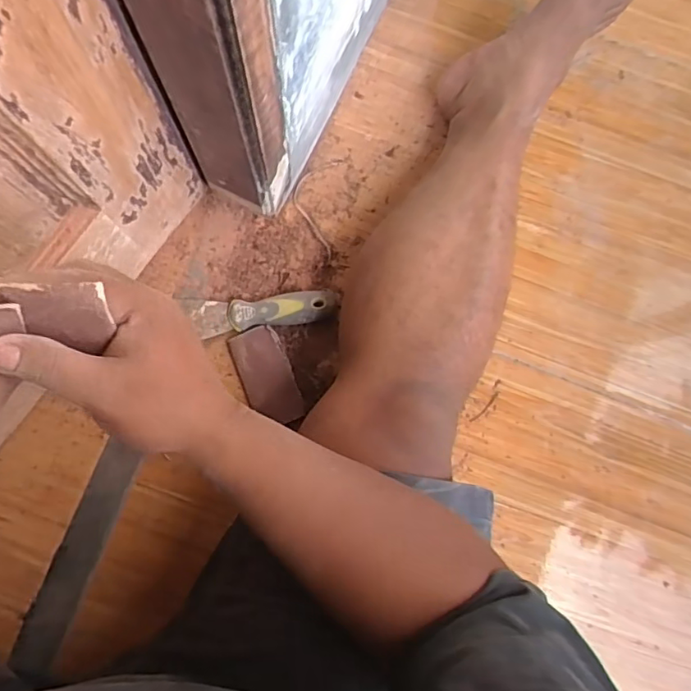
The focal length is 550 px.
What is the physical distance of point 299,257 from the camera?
0.582 metres

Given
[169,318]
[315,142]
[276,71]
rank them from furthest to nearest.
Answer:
[315,142] > [276,71] > [169,318]

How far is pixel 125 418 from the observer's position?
290 mm

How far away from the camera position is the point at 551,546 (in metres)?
0.559

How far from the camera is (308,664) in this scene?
0.373 meters

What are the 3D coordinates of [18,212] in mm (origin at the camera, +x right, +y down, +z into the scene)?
(-219, -89, 370)

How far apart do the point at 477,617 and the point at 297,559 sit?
11.1 centimetres

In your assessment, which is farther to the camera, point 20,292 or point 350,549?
point 350,549

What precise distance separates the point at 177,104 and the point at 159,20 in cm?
9.0

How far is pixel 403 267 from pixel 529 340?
0.189 m

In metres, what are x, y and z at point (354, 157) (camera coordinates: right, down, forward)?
(0.010, -0.206, 0.605)

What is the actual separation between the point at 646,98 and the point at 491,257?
32.5cm

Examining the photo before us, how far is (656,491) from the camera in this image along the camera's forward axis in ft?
1.832

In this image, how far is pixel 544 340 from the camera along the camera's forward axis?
0.584m

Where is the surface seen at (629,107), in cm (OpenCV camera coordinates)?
(32.5, -27.4, 63.4)

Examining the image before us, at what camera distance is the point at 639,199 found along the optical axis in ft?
2.003

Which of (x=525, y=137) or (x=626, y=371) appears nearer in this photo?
(x=525, y=137)

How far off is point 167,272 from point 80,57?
25.1cm

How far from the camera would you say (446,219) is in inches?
19.70

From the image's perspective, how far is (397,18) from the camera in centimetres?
63.5

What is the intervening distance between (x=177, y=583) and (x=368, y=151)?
1.598 ft

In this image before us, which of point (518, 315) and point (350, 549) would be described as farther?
point (518, 315)

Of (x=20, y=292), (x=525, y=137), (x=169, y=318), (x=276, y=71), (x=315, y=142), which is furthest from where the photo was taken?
(x=315, y=142)
